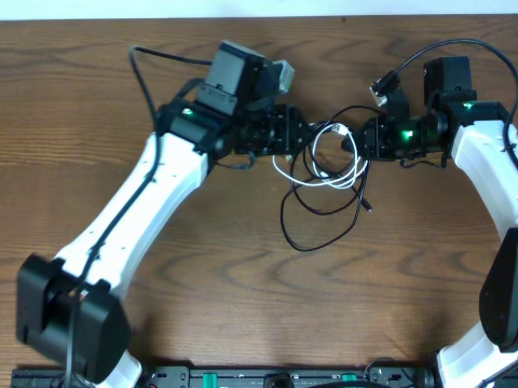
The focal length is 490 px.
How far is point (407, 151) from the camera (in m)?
0.737
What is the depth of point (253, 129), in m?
0.632
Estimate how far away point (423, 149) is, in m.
0.716
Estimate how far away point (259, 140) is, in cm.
64.9
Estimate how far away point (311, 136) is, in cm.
72.5
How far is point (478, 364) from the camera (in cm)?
57.3
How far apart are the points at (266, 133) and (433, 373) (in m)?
0.414
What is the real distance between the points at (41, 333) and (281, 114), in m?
0.392
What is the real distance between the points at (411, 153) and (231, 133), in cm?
32.8
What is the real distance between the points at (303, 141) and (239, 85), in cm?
16.9
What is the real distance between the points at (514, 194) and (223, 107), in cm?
32.0
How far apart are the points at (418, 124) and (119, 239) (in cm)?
48.0
